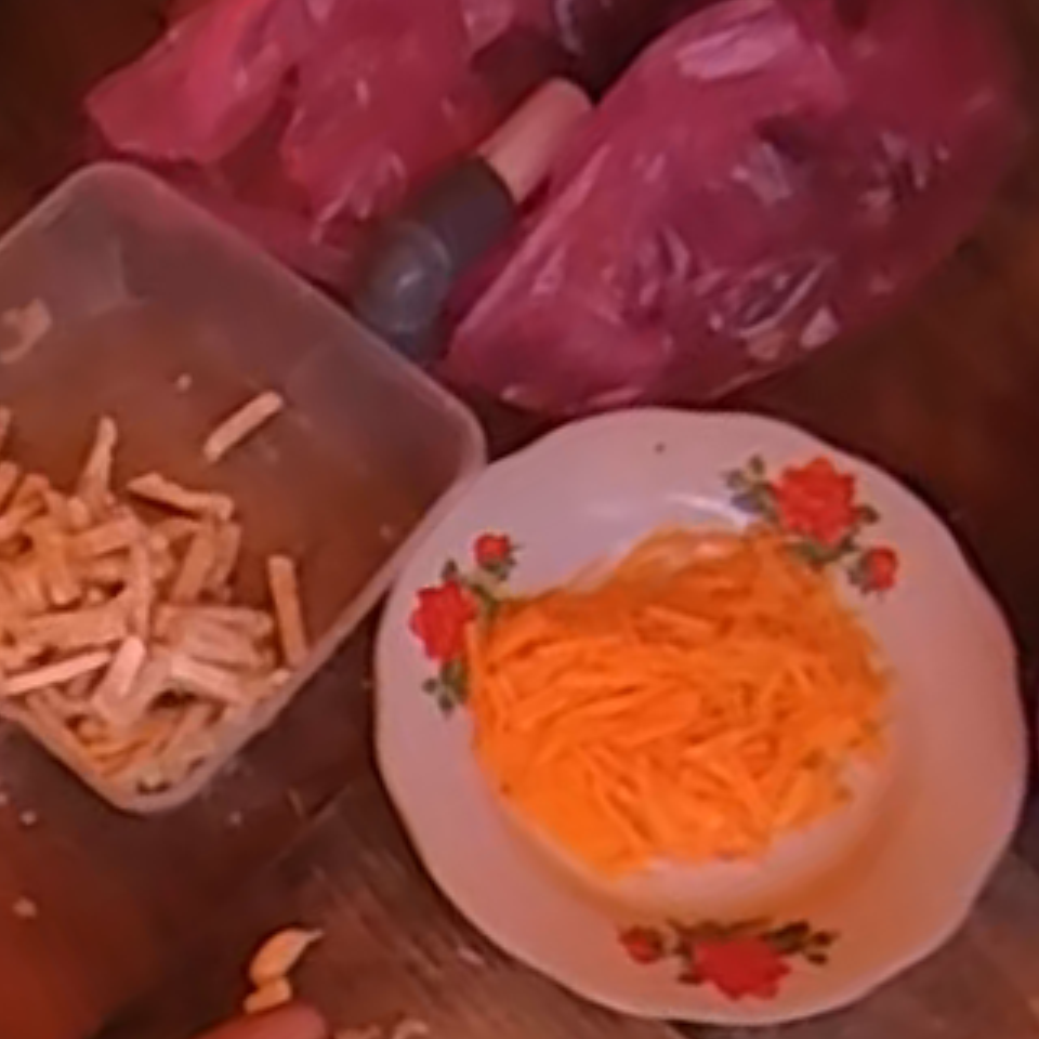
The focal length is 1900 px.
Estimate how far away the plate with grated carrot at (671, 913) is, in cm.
55.4
